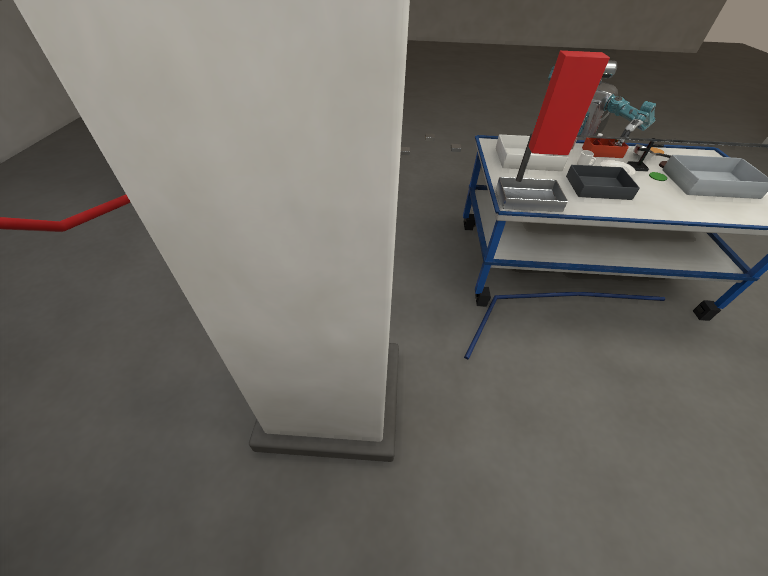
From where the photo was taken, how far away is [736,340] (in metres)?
2.625

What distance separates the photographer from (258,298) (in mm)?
1101

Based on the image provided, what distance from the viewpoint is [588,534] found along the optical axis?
1.764 meters

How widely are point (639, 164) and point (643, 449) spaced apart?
6.488 feet

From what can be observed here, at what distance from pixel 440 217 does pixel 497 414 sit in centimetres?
209.9

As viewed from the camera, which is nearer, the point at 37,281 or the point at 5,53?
the point at 37,281

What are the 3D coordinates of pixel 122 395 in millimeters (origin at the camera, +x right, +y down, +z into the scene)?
(-1657, 681, 2207)

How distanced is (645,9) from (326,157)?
456.27 inches

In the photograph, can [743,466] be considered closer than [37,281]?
Yes

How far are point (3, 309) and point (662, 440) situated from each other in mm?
4671

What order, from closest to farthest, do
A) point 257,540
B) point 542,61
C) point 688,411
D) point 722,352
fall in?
point 257,540 < point 688,411 < point 722,352 < point 542,61

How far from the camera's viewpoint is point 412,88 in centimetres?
637.0

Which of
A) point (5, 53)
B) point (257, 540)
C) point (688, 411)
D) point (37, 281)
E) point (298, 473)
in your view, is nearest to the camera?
point (257, 540)

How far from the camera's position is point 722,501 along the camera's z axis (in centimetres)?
188.1

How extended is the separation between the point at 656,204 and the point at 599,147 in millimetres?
671

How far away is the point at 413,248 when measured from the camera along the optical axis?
10.717ft

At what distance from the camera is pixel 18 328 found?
8.325 ft

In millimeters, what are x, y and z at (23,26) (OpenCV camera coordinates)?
(-4456, -3232, 4306)

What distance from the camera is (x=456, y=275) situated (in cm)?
303.2

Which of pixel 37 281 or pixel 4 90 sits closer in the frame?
pixel 37 281

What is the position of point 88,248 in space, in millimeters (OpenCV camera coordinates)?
(-2675, -358, 3153)

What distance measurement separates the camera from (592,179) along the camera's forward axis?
2.460m

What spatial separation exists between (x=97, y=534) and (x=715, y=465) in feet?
10.953
